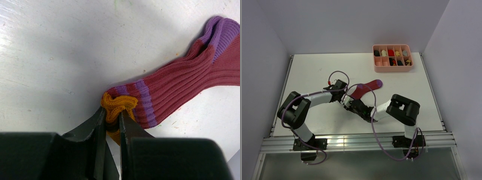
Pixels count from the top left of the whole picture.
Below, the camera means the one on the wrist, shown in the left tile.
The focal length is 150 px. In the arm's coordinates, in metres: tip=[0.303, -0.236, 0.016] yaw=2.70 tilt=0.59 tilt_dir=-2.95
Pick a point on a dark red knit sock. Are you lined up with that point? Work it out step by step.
Dark red knit sock: at (180, 83)
Where the gripper would land: (110, 104)
Offset right in the picture ~ 0.083 m
Offset up in the picture ~ 0.012 m
Picture right, in the arm's axes = (cos(yaw), sin(yaw)) = (cos(2.70), sin(2.70)) = (-0.904, 0.427)
Picture up, in the arm's axes = (-sin(yaw), cos(yaw)) = (-0.427, -0.904)
Move = offset right * picture right + offset up * picture up = 0.083 * (-0.904, 0.427) + 0.012 * (-0.427, -0.904) = (-0.080, 0.025) m
Target = tip + move = (0.303, -0.236) + (-0.080, 0.025) = (0.223, -0.211) m
Distance to move = sqrt((-0.080)**2 + 0.025**2) = 0.084 m
Lined up (within 0.02 m)? 0.084 >= 0.02, so no
